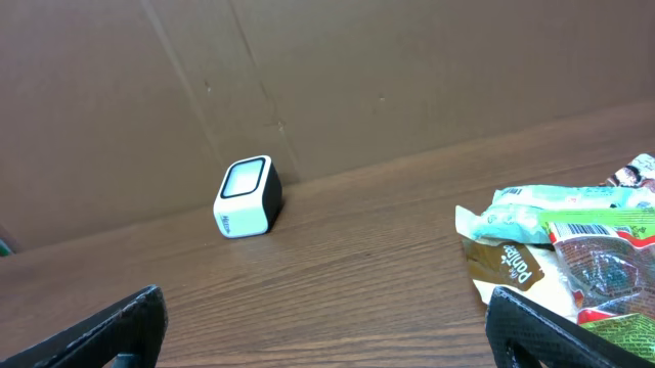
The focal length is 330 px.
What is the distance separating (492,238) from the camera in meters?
0.339

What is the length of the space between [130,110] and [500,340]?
704 millimetres

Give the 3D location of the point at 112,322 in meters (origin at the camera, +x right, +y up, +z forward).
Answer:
(-0.047, -0.031, 0.073)

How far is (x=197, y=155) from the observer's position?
656 mm

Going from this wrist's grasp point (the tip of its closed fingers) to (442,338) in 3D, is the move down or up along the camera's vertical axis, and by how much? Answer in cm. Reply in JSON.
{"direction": "down", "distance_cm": 9.5}

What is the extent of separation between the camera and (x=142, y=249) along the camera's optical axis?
60.6cm

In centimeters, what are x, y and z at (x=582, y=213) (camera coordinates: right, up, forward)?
(21.4, -2.5, 27.2)

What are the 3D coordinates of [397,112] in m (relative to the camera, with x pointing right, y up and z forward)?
(0.127, 0.122, 0.578)

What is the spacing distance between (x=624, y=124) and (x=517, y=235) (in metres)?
0.327

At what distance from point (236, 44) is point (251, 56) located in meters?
0.030

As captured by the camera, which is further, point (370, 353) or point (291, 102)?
point (291, 102)

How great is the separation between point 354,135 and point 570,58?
35.8 centimetres

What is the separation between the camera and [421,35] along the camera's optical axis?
20.41 inches

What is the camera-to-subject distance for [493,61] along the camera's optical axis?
1.724 feet

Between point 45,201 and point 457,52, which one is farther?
point 45,201

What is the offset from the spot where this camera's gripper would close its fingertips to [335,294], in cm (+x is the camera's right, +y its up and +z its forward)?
(1.2, -8.7, 26.4)

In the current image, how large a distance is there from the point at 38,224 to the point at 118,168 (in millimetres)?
299

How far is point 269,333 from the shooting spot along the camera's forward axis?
0.338 m

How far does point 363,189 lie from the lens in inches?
21.71

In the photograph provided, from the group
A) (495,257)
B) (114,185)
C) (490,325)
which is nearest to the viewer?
(490,325)

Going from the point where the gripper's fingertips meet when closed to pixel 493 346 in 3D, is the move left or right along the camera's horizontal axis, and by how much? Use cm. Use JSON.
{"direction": "right", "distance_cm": 4.7}

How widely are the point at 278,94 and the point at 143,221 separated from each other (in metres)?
0.434

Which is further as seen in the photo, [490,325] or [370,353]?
[370,353]

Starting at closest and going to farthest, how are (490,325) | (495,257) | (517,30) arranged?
1. (490,325)
2. (495,257)
3. (517,30)

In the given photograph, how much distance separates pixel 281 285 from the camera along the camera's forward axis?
399 millimetres

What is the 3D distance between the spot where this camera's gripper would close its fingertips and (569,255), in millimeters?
239

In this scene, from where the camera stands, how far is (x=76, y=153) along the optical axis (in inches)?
26.88
